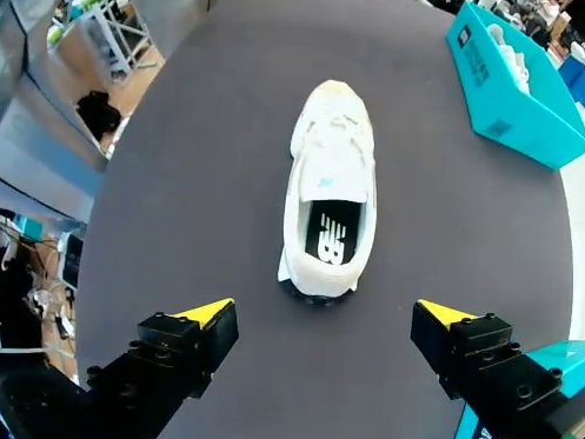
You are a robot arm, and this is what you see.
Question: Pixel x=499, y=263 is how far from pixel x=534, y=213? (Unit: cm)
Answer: 16.3 cm

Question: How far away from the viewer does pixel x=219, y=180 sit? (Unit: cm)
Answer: 33.2 cm

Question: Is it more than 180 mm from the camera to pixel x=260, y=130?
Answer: yes

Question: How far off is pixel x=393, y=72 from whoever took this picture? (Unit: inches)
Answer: 15.3 in

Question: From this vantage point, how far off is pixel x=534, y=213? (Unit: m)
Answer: 0.307 m

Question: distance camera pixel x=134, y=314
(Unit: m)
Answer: 0.283 m

